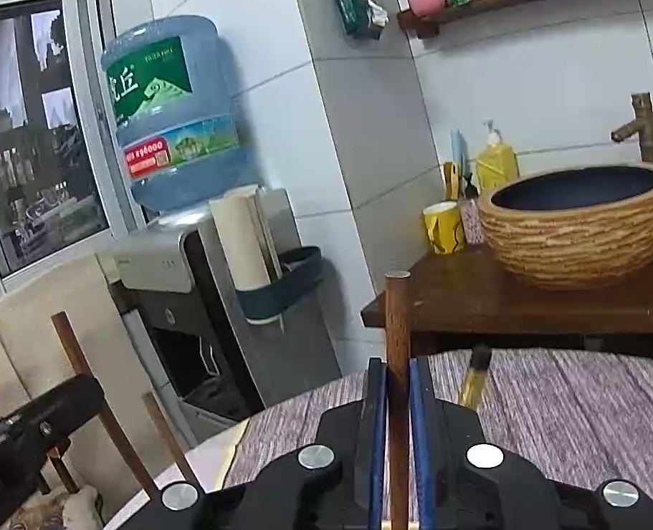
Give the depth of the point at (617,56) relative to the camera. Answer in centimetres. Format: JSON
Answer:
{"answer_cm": 73.4}
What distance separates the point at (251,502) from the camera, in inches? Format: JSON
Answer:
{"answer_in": 2.6}
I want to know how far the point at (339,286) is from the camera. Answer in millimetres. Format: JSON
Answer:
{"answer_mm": 955}
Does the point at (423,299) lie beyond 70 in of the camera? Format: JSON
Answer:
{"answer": false}
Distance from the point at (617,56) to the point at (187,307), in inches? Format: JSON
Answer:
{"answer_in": 41.2}
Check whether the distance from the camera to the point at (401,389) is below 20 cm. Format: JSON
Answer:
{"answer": true}
